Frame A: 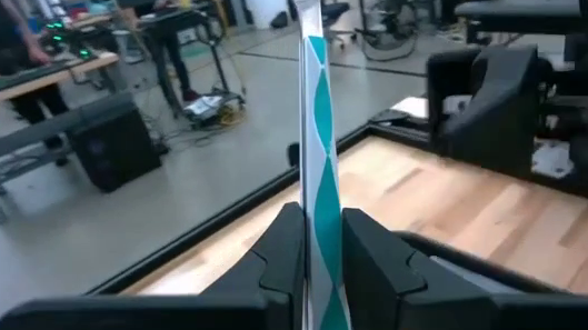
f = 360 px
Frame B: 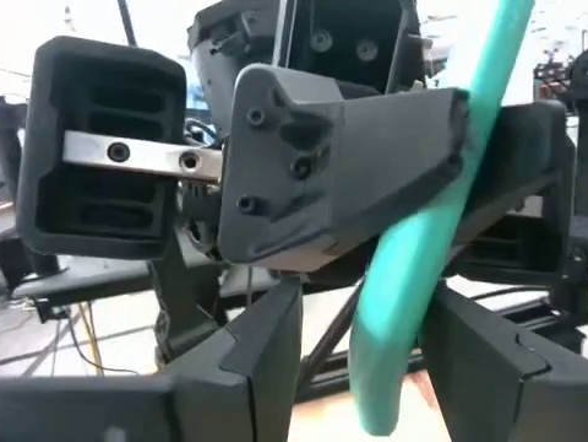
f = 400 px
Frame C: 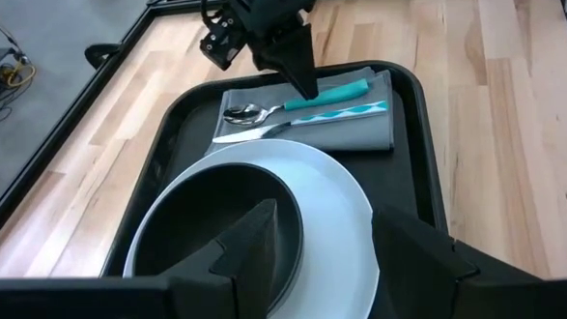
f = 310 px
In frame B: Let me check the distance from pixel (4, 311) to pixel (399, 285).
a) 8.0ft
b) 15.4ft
b)

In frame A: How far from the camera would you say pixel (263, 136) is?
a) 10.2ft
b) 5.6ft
a)

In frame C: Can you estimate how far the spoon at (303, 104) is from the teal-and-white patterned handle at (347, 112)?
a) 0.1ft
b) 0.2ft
b)

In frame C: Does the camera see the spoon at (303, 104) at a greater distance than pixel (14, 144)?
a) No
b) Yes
a)

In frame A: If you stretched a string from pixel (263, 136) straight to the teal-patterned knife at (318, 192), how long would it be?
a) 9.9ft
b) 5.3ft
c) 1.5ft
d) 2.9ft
a)

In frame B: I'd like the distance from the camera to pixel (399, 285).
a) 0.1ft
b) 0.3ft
b)

